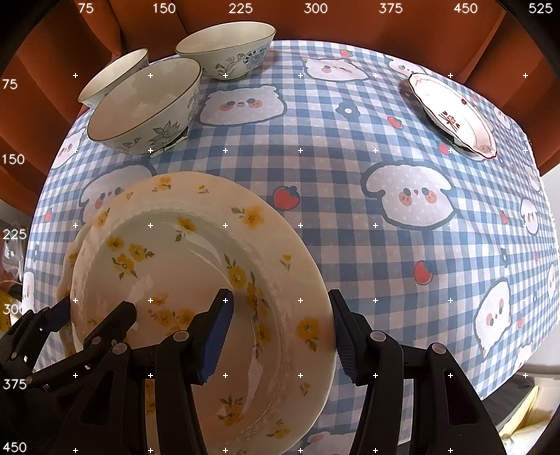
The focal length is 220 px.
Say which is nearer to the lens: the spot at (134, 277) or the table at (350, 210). spot at (134, 277)
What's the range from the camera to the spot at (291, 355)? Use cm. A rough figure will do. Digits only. 9
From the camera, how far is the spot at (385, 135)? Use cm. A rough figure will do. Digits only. 21
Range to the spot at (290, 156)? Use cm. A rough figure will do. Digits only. 19
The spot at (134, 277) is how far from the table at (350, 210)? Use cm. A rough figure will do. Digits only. 19
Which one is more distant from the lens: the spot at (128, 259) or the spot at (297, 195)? spot at (297, 195)
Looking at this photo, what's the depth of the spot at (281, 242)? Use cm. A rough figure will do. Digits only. 11
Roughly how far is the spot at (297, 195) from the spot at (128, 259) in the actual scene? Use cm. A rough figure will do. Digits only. 15
